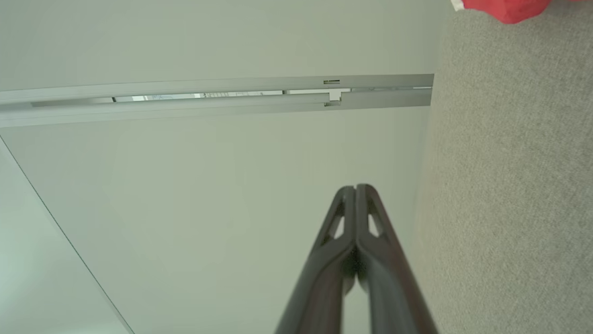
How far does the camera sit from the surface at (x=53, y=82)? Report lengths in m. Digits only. 0.742
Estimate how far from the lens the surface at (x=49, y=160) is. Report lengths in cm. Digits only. 84.7
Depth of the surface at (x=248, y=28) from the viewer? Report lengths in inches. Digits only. 25.9
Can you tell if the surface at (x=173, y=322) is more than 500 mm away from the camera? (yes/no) yes
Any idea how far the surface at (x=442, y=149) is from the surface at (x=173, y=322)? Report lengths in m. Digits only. 1.143
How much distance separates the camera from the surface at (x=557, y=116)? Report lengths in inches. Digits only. 6.2
